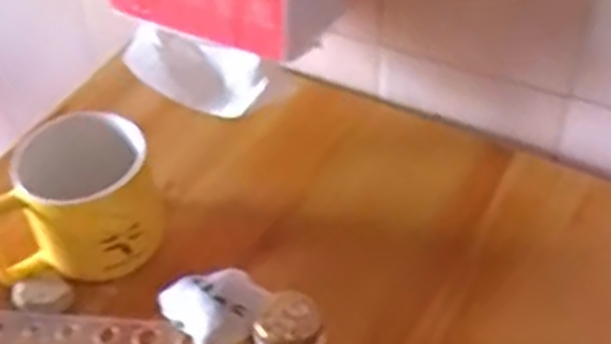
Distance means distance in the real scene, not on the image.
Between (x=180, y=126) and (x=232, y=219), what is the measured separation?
103 millimetres

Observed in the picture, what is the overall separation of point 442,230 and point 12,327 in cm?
30.4

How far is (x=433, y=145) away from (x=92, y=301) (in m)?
0.28

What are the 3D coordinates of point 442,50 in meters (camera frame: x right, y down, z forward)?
(0.105, -0.092, 0.685)

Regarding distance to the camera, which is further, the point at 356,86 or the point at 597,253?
the point at 356,86

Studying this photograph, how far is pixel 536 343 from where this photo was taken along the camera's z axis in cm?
57.0

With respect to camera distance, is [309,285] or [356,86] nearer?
[309,285]

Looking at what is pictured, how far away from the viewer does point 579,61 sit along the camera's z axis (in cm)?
63.5

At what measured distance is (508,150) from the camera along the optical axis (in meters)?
0.69

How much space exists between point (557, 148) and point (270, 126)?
0.730 feet

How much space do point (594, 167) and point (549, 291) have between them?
0.420ft

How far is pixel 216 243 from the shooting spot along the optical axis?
2.086ft

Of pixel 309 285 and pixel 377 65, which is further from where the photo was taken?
pixel 377 65

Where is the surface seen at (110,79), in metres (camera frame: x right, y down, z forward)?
(-0.162, -0.076, 0.747)

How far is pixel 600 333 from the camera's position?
1.868 ft

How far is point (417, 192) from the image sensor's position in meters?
0.67

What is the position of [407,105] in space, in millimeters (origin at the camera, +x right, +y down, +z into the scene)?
(83, -54, 734)

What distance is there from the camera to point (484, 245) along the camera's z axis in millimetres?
623

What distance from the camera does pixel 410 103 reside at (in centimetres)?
72.9

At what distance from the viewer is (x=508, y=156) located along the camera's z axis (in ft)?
2.25
